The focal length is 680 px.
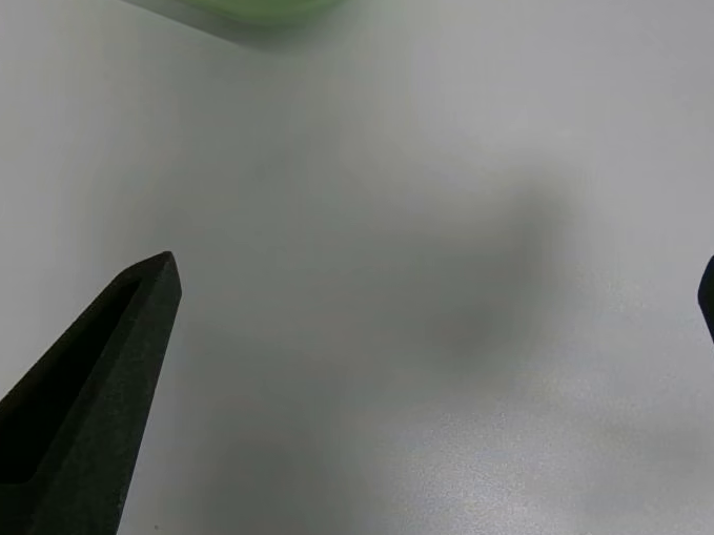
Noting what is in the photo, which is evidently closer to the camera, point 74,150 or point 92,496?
point 92,496

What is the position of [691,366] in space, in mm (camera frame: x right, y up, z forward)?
(99, -29, 197)

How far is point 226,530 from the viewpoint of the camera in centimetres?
19.6

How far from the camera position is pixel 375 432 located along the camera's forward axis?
197 millimetres

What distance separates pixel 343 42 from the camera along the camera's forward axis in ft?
0.67

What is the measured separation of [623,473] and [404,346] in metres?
0.07

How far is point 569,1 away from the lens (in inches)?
8.02

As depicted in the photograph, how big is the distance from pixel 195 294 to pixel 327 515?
0.07m

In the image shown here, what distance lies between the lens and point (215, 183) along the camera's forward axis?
0.661 feet

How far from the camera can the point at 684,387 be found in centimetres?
19.7

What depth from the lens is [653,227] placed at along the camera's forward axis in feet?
0.66

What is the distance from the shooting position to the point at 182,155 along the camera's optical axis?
0.20 m

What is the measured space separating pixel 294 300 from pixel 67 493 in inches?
4.98

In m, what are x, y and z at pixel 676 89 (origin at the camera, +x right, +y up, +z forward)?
(0.095, 0.053, 0.202)

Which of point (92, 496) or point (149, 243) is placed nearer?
point (92, 496)

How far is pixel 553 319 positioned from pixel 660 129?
6.5cm

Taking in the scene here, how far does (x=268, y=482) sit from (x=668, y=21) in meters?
0.18

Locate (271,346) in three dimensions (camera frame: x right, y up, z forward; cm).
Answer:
(-2.5, -2.3, 19.9)

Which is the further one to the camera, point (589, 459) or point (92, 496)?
point (589, 459)

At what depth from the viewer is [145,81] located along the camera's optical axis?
0.666ft

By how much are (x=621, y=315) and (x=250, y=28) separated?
137 mm
